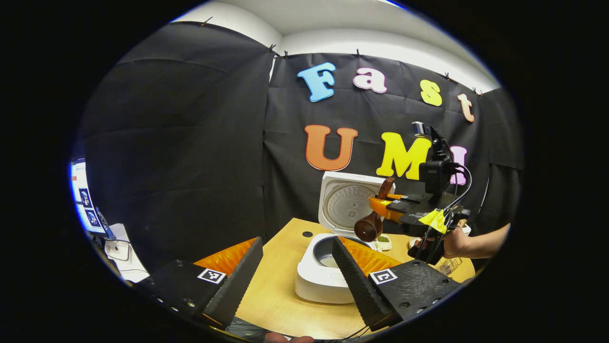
From where the camera stands, is point (x=289, y=74) or point (x=224, y=242) closer?
Point (x=224, y=242)

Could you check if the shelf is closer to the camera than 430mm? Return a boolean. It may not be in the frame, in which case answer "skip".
skip

Find the white rice cooker. Give the pixel, then the depth in mm. It may not be in the frame, in which case answer "skip".
(x=318, y=278), 262mm

Is the wooden table near (x=280, y=286) or point (x=239, y=102) the nearer one? It may not be in the frame, in which case answer "skip".
The wooden table near (x=280, y=286)

What's the distance from my viewpoint to point (x=318, y=118)? (in mm)
Around 840mm

